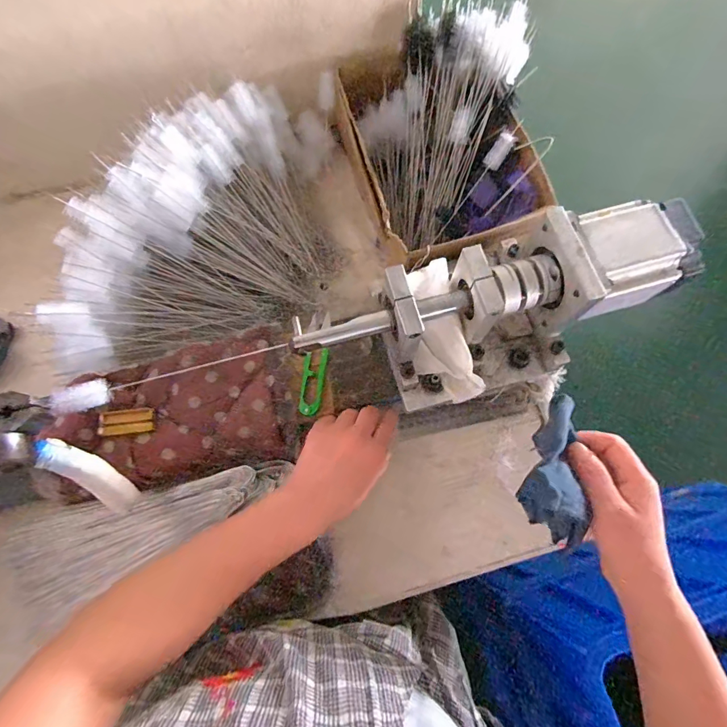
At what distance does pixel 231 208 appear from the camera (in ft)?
1.50

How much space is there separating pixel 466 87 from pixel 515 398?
0.37 meters

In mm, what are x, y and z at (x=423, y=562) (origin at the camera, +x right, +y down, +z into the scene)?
(64, 212, 435)

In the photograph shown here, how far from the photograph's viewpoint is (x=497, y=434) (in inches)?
18.37

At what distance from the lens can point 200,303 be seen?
0.47 metres

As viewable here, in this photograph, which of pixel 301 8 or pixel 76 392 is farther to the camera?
pixel 301 8

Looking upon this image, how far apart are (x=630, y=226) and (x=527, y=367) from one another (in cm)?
14.9

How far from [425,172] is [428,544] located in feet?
1.43

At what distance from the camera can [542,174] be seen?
0.46 m

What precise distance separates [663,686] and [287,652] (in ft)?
0.91

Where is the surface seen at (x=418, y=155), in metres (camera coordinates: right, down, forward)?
(0.068, -0.259, 0.508)

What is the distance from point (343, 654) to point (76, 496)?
320mm

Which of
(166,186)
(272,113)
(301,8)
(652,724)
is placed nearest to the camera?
(652,724)

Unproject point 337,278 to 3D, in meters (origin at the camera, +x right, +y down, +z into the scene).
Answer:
(-0.033, -0.109, 0.527)

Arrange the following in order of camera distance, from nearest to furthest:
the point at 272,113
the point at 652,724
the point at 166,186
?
the point at 652,724 < the point at 166,186 < the point at 272,113

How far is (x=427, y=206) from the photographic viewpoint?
0.50 metres

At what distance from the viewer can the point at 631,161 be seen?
2142mm

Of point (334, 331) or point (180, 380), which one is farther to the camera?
point (180, 380)

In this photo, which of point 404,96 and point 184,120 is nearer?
point 184,120

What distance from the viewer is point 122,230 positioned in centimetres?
41.0

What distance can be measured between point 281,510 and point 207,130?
1.283 feet

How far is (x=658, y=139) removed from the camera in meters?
2.04

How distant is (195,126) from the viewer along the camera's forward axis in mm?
438
